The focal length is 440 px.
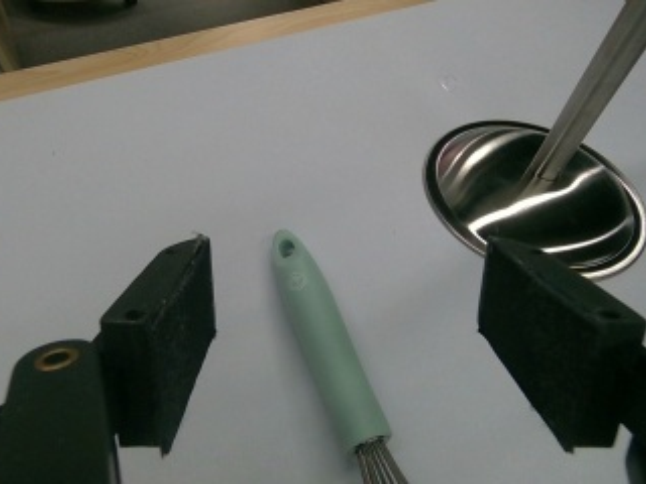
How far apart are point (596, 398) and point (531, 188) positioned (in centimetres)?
25.3

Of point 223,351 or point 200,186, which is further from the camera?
point 200,186

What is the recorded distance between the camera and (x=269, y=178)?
29.8cm

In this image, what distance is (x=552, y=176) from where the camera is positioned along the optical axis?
29.6cm

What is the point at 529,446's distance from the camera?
8.16 inches

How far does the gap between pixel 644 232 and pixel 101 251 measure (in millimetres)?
340

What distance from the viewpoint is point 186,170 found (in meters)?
0.30

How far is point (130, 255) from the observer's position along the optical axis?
253mm

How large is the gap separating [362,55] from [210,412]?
0.33 m

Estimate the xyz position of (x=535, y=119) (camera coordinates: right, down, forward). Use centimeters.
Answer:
(17.0, -9.8, 35.8)

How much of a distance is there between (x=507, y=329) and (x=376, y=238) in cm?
18.2

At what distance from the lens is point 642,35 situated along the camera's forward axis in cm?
21.8

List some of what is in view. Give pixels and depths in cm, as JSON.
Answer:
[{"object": "whisk", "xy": [328, 341], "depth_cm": 20.5}]

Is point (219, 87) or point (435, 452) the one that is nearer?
point (435, 452)

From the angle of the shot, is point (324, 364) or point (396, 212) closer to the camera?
point (324, 364)

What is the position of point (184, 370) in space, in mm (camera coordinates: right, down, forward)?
(-26, 24, 81)

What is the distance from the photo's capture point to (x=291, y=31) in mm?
440

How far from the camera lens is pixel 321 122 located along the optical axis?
0.34 m
